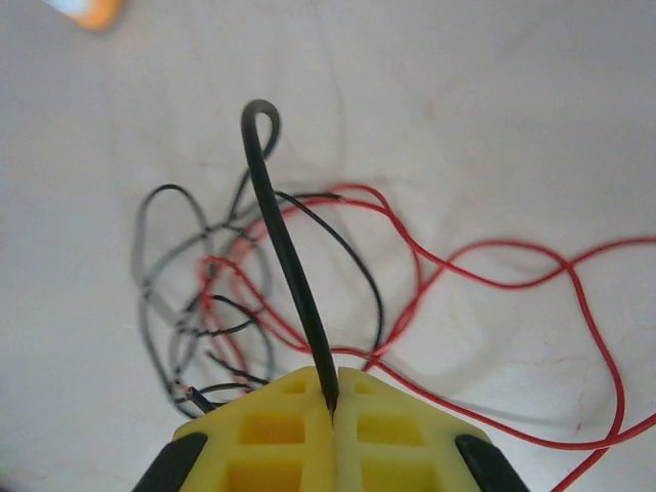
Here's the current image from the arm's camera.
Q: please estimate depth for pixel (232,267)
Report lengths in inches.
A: approximately 10.9 inches
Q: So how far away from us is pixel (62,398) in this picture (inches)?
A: approximately 12.7 inches
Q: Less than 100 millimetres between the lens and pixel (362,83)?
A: no
